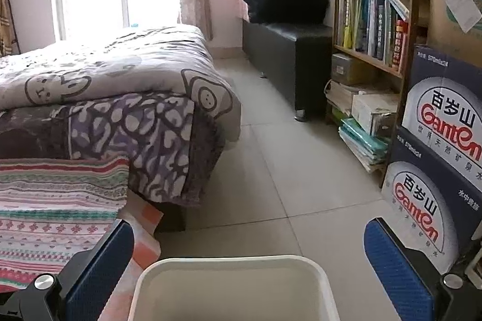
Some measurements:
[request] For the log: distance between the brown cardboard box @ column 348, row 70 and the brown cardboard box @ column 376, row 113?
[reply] 28.4 cm
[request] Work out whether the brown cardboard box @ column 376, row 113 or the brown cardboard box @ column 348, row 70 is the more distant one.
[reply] the brown cardboard box @ column 348, row 70
